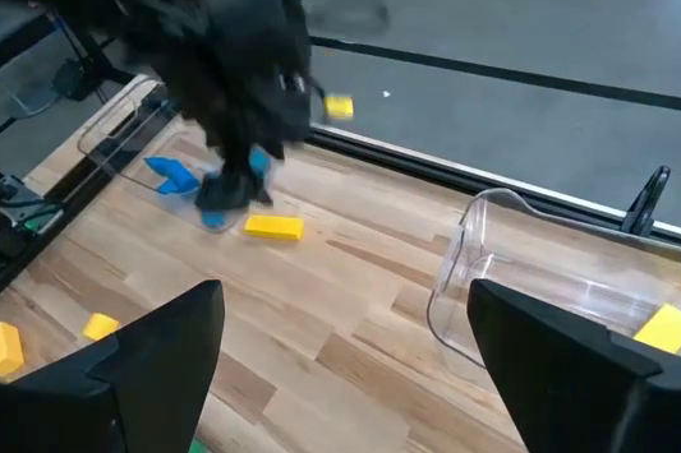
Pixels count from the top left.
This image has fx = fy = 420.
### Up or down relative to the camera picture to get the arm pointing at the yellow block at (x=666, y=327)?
down

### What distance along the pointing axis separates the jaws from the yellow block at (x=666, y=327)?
225 millimetres

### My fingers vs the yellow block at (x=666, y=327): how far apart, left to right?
312 millimetres right

